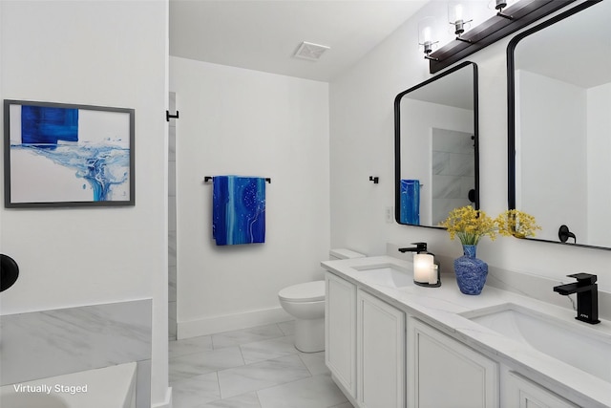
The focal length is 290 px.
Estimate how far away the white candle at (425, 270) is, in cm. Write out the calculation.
Opposite edges: (425, 252), (425, 283)
Physical size ≈ 16.3 cm
Size in pixels = 283 − 252 = 31 px
Distance = focal length × physical size / size in pixels = 290 × 16.3 / 31 = 152.5 cm
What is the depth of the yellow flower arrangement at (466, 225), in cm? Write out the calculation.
Opposite edges: (441, 225), (496, 225)
Physical size ≈ 26.3 cm
Size in pixels = 496 − 441 = 55 px
Distance = focal length × physical size / size in pixels = 290 × 26.3 / 55 = 138.7 cm
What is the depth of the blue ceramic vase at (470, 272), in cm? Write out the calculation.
Opposite edges: (470, 244), (470, 295)
Physical size ≈ 23.0 cm
Size in pixels = 295 − 244 = 51 px
Distance = focal length × physical size / size in pixels = 290 × 23.0 / 51 = 130.8 cm
